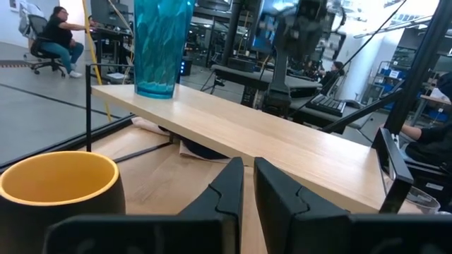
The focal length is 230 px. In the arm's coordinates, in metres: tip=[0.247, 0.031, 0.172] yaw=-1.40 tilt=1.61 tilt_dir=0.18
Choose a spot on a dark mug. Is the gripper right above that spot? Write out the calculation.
Dark mug: at (61, 184)
Going straight down, the gripper lands at: (226, 250)
Offset right in the picture ≈ -0.161 m
Offset up in the picture ≈ 0.103 m
Picture right, in the arm's axes = (cos(yaw), sin(yaw)) = (cos(-1.40), sin(-1.40)) = (0.170, -0.985)
Picture up, in the arm's axes = (-sin(yaw), cos(yaw)) = (0.985, 0.170)
Move = offset right * picture right + offset up * picture up = -0.161 * (0.170, -0.985) + 0.103 * (0.985, 0.170) = (0.074, 0.176) m
Target = tip + move = (0.247, 0.031) + (0.074, 0.176) = (0.321, 0.207) m
Length of the move = sqrt(0.074^2 + 0.176^2) = 0.191 m
Lined up (within 0.02 m)? 0.191 >= 0.02, so no
